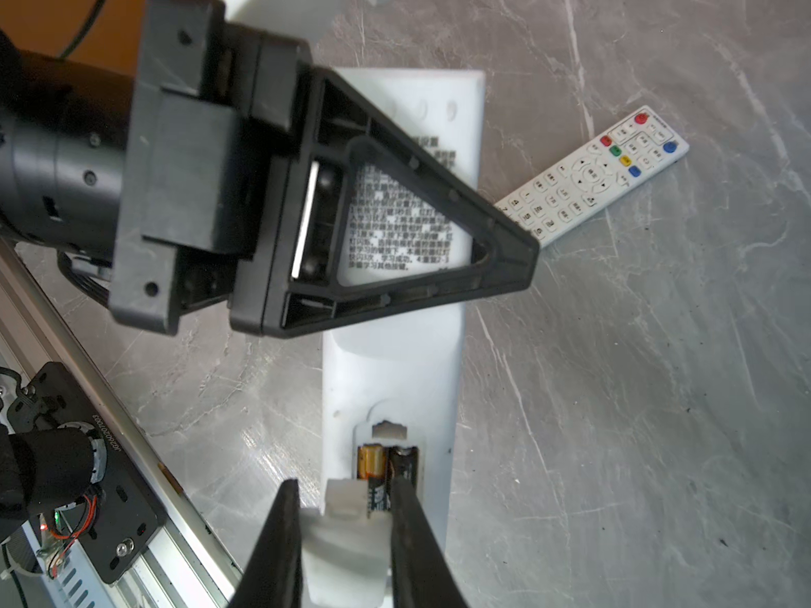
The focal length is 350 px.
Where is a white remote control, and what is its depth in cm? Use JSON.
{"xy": [640, 146], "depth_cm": 27.2}
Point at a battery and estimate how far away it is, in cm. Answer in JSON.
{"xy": [372, 453], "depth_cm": 11.9}
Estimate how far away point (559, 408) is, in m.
0.261
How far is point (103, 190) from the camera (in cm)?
9.0
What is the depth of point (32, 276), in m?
0.394
